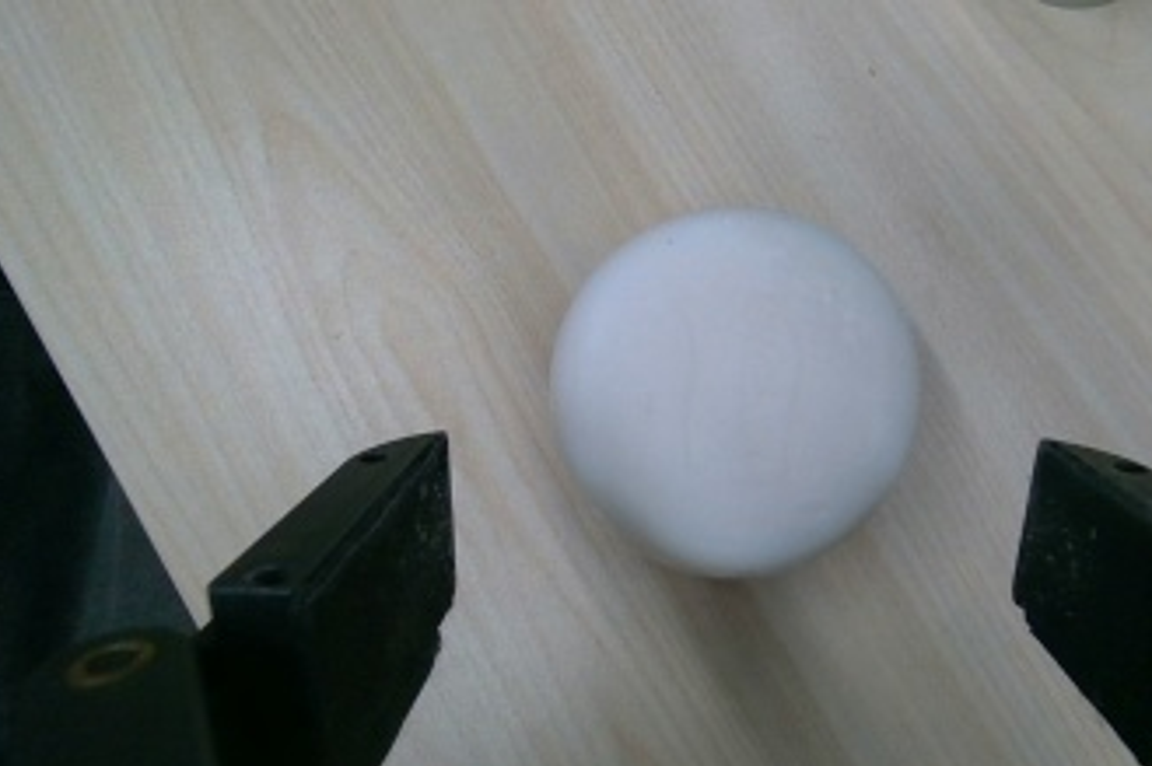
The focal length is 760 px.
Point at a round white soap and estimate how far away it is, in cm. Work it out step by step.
Location: (737, 365)
Opposite edges: (610, 515), (862, 262)
Span in the image = sqrt((862 - 610)**2 + (515 - 262)**2) = 357 px
True span ~ 6.1 cm
Distance = focal length * true span / span in the image = 760 * 6.1 / 357 = 13.0 cm
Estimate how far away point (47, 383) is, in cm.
26.0
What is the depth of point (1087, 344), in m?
0.162
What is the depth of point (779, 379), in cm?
12.8
